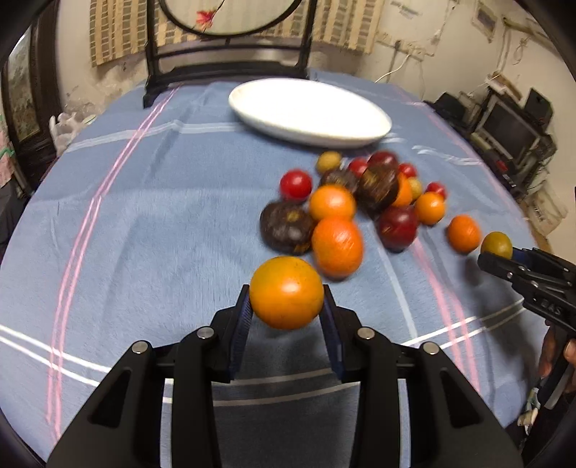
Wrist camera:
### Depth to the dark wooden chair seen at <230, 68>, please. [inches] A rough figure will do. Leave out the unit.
15

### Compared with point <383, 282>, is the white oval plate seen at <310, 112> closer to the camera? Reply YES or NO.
NO.

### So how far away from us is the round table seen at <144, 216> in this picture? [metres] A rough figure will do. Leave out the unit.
0.17

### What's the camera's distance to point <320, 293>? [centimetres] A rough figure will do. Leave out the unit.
10

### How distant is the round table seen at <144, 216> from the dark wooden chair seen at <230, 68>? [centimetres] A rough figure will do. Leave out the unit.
40

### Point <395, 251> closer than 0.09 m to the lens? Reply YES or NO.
NO.

